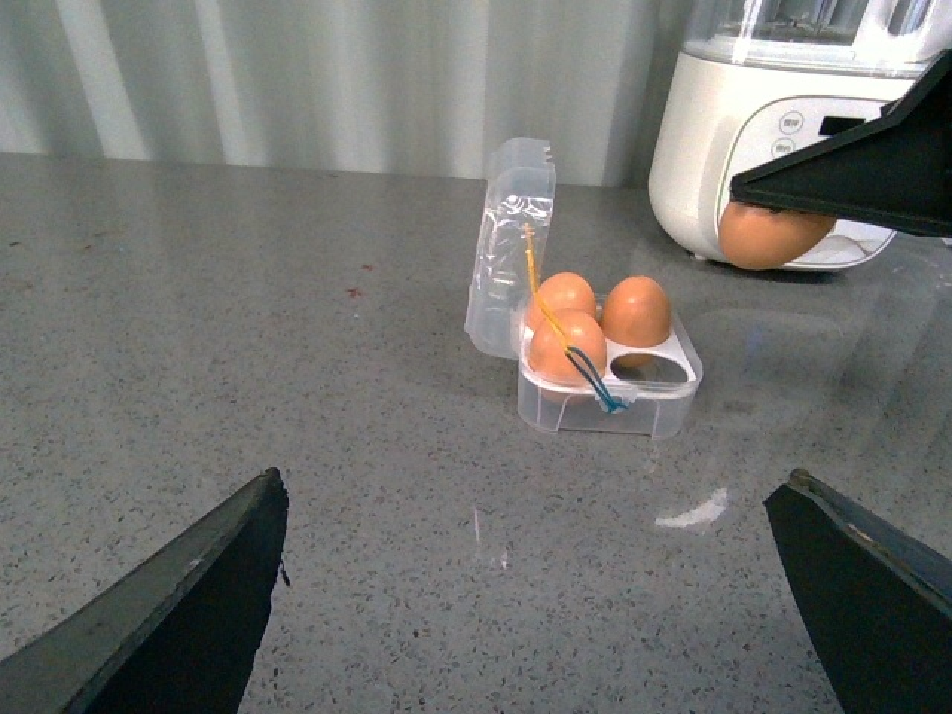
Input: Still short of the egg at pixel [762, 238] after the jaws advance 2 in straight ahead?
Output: yes
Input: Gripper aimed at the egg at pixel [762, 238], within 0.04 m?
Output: no
